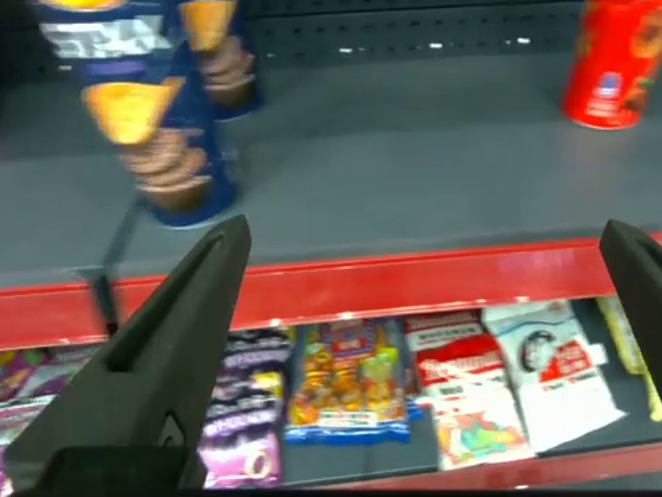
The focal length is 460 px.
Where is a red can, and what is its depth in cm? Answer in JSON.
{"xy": [627, 22], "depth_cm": 33.9}
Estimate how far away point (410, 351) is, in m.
0.682
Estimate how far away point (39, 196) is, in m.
0.341
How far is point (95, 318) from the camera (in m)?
0.286
